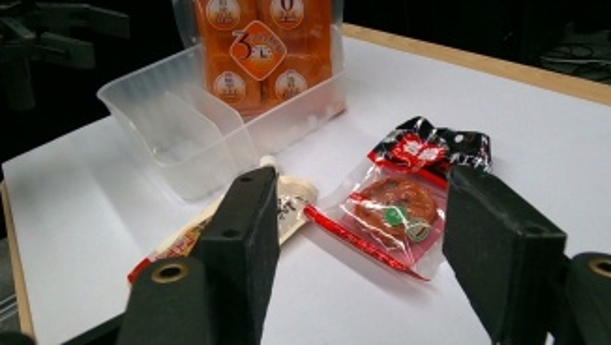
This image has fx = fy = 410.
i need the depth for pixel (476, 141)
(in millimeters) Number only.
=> 333
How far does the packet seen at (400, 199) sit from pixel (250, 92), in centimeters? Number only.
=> 22.6
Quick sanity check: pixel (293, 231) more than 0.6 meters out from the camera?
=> No
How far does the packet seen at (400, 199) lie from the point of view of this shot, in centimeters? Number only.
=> 30.7
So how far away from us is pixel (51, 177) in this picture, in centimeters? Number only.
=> 48.8
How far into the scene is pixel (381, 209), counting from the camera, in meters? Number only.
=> 0.304
